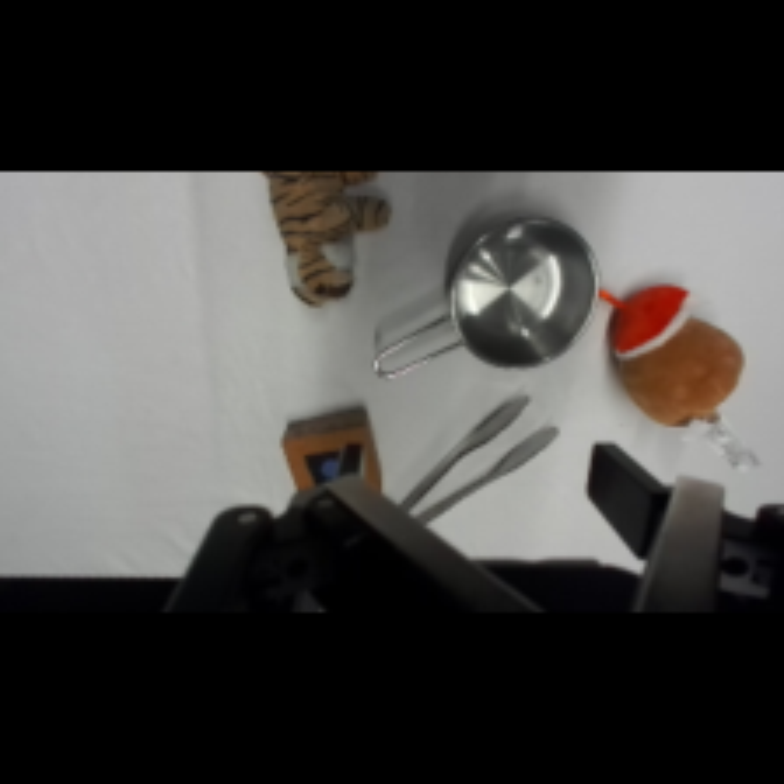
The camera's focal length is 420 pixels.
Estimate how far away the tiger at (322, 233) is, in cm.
37.4
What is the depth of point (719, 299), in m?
0.44
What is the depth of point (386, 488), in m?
0.51
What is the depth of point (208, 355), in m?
0.44
